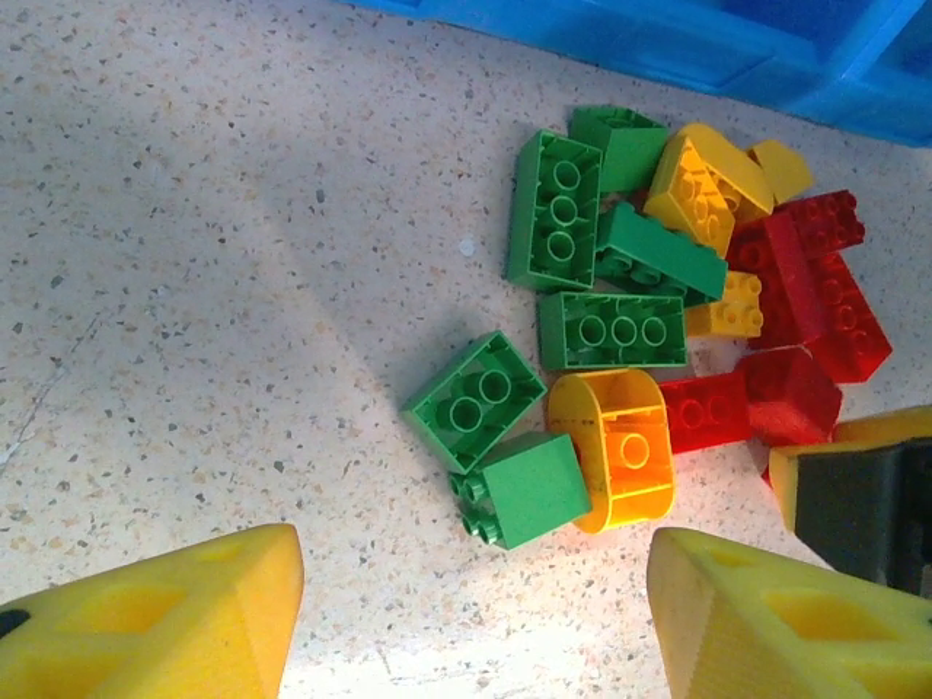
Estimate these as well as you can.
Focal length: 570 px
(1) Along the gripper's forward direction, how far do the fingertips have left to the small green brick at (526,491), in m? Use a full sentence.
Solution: In the gripper's forward direction, the gap from the tips to the small green brick at (526,491) measures 0.09 metres.
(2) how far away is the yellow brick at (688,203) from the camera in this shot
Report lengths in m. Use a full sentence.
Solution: The photo places the yellow brick at (688,203) at a depth of 0.26 metres.
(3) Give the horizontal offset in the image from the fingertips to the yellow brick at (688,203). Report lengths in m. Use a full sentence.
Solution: The left/right displacement of the yellow brick at (688,203) relative to the tool tip is 0.10 metres right.
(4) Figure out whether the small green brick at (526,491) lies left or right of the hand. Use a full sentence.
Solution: Relative to the end effector, the small green brick at (526,491) falls on the right.
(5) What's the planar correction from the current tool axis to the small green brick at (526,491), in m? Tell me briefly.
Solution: Move the gripper 0.02 metres right and 0.07 metres down.
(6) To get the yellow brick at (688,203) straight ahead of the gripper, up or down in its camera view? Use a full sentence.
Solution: In the camera picture, the jaws need to travel toward the yellow brick at (688,203) by going up.
